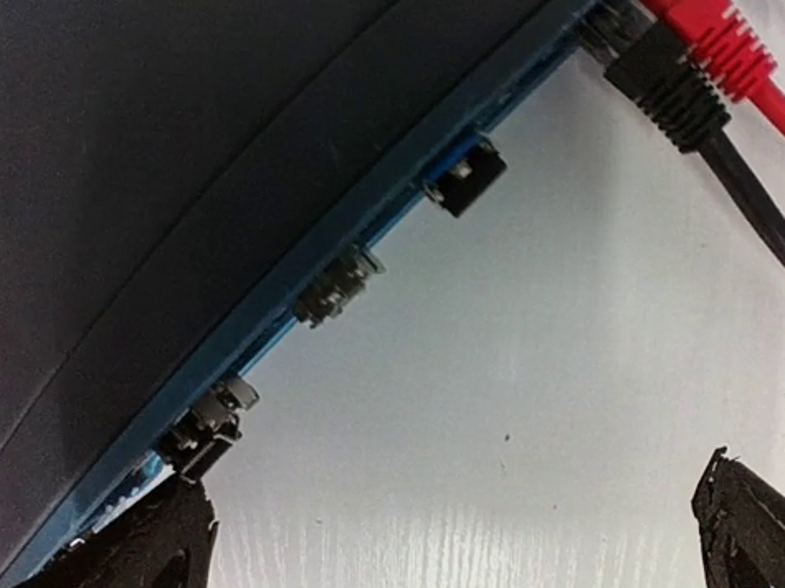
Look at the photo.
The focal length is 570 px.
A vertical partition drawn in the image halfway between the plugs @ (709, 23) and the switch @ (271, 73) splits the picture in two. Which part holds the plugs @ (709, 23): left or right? Right.
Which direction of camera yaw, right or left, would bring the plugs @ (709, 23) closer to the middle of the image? Right.
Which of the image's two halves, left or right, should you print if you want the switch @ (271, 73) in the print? Left.
